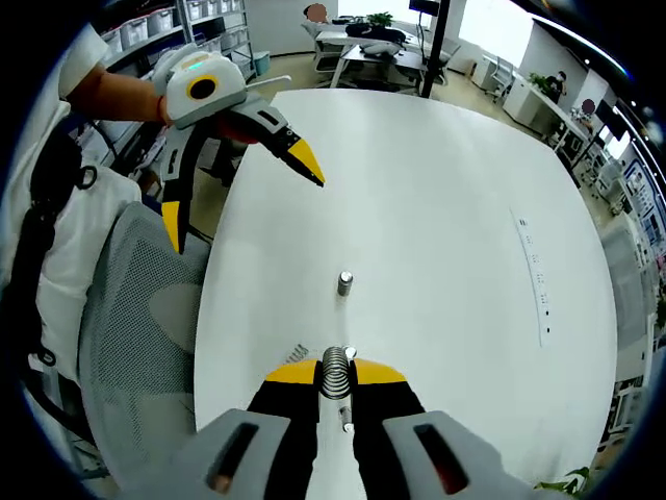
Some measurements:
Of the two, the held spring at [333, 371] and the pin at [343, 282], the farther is the pin.
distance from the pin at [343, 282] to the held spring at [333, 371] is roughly 13.6 cm
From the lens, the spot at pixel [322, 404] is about 22.4 cm away.
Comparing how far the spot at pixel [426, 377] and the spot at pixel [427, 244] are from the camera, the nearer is the spot at pixel [426, 377].
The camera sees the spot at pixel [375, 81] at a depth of 185.6 cm.
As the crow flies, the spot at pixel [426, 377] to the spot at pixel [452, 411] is 7.2 cm.
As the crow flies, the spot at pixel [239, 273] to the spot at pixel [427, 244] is 27.9 cm.
